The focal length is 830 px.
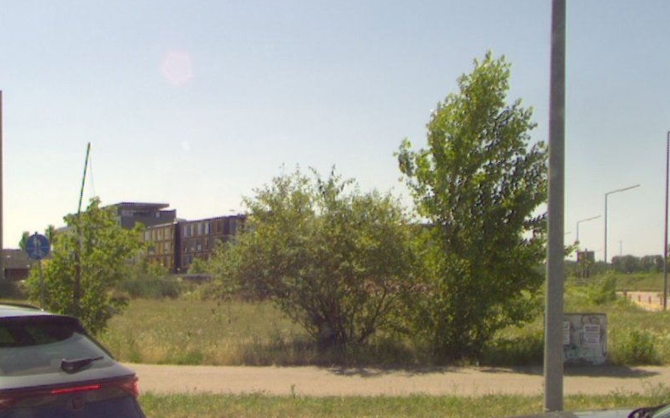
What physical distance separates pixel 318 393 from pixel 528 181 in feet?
22.9

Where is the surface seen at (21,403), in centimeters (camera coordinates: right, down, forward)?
(-175, 103, 439)

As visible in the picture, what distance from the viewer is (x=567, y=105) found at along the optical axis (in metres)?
9.40

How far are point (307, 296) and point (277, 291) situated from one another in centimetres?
72

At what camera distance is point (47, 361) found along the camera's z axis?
4830 mm

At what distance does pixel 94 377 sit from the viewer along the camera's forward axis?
4.85m

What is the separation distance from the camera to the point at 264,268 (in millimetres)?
19052

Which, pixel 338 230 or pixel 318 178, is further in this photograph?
pixel 318 178

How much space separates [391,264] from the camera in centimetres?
1730

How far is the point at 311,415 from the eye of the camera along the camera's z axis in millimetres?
9646

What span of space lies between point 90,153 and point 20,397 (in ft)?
56.0

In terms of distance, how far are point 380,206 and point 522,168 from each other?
2945 mm

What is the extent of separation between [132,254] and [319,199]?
5258 millimetres

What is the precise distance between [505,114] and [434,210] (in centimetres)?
238

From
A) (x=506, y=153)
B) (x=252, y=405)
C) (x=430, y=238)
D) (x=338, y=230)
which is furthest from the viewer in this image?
(x=430, y=238)

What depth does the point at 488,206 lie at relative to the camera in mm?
17427

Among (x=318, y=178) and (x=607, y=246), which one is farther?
(x=607, y=246)

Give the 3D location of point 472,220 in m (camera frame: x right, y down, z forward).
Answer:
(2.76, 0.25, 17.42)

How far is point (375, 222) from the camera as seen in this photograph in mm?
17427

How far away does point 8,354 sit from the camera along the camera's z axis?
463 centimetres

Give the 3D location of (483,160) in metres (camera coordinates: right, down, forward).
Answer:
(3.07, -0.96, 18.11)

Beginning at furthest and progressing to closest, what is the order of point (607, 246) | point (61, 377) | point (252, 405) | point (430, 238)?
1. point (607, 246)
2. point (430, 238)
3. point (252, 405)
4. point (61, 377)
